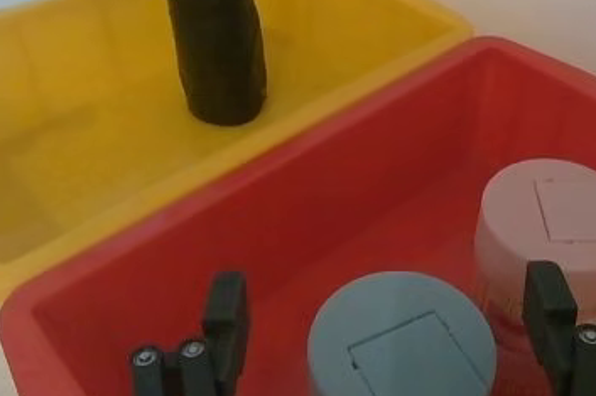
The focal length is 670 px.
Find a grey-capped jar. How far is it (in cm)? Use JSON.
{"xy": [402, 347], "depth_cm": 17.4}
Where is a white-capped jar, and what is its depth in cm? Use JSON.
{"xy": [558, 230], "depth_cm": 20.5}
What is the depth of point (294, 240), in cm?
27.5
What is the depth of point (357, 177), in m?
0.29
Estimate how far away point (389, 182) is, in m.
0.31
